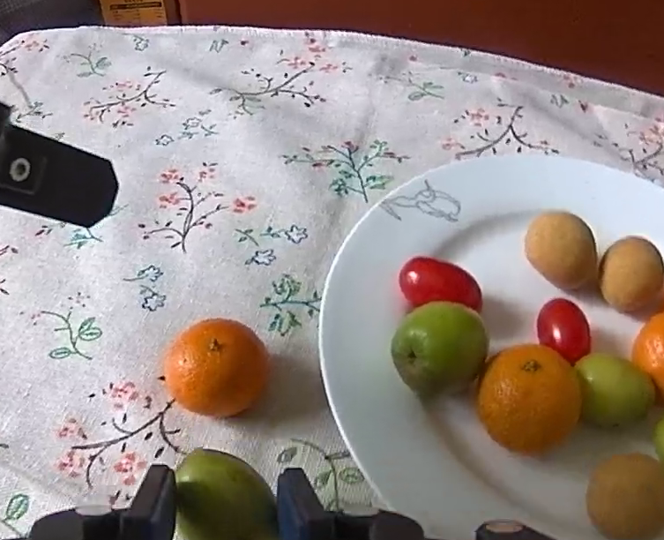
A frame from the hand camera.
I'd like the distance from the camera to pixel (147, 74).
approx. 37.0 cm
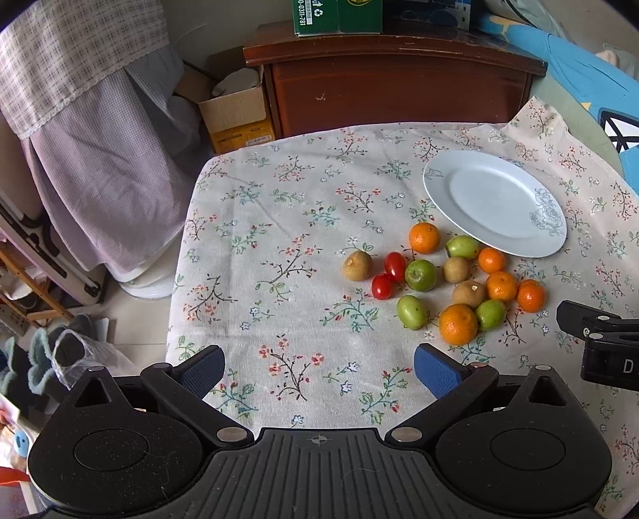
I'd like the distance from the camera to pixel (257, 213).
approx. 34.8 cm
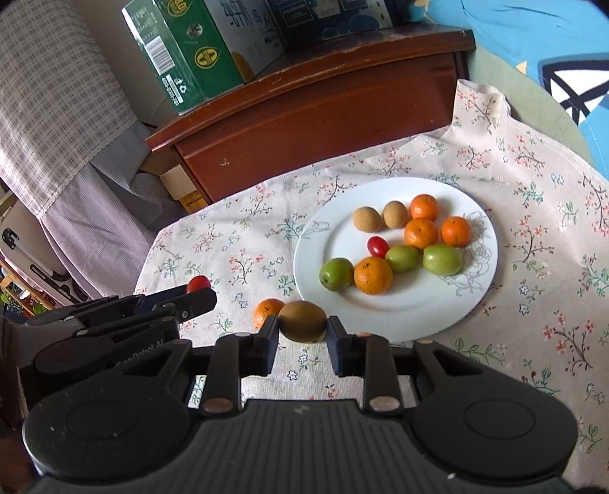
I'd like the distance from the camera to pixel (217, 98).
approx. 32.0 cm
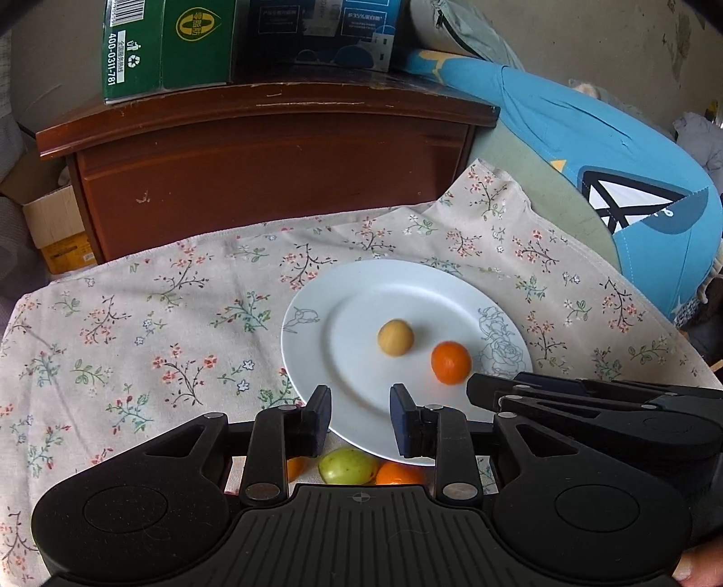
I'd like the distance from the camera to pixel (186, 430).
approx. 8.3 cm
